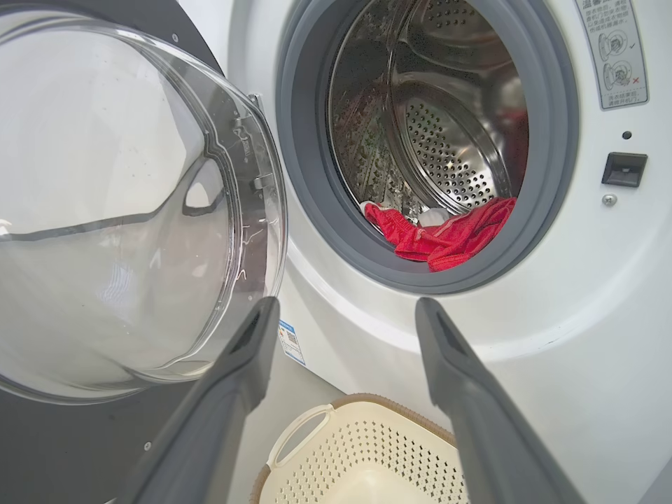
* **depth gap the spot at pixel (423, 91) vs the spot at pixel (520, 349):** 28.3 centimetres.
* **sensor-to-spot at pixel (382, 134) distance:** 62.7 centimetres.
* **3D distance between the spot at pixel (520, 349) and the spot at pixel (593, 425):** 8.6 centimetres.
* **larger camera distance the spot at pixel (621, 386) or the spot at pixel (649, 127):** The spot at pixel (621, 386).
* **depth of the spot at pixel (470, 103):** 57.1 centimetres.
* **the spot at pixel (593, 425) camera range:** 29.6 centimetres.
